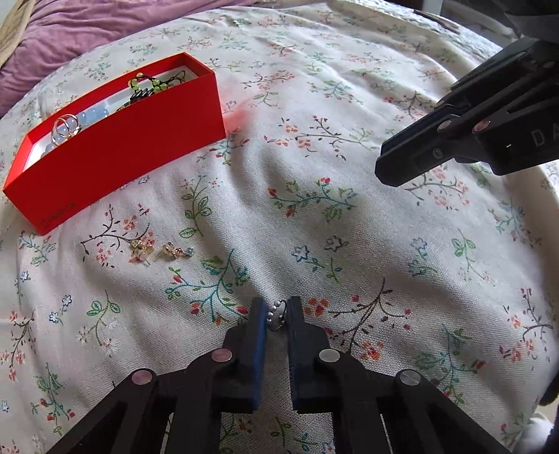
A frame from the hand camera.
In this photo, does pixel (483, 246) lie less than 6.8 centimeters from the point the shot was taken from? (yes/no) no
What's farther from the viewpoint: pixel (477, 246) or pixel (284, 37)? Seen from the camera, of pixel (477, 246) and pixel (284, 37) the further one is pixel (284, 37).
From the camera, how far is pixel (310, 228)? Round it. The image puts pixel (310, 228) at a depth of 14 centimeters.
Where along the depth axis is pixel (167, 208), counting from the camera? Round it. From the look of it, pixel (167, 208) is 15 centimeters from the camera.
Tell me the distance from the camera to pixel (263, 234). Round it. The range from the camera to pixel (263, 234) is 14 centimeters.
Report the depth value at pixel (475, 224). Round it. The z-distance from the camera to pixel (475, 224) is 13 centimeters.
